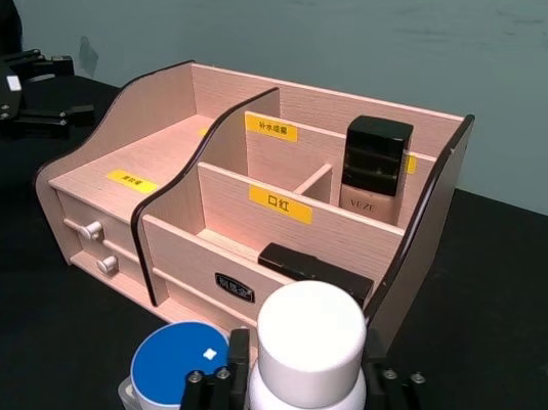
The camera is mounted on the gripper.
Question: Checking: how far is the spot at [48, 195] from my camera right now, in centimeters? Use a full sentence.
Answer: The depth of the spot at [48, 195] is 32.9 cm.

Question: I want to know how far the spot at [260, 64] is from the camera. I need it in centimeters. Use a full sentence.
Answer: The spot at [260, 64] has a depth from the camera of 57.4 cm.

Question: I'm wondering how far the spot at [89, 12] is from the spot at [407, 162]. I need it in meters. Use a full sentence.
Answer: The distance separating the spot at [407, 162] and the spot at [89, 12] is roughly 0.717 m.

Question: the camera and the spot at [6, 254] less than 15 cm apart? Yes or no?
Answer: No

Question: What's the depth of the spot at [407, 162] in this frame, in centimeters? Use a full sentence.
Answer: From the lens, the spot at [407, 162] is about 26.0 cm away.

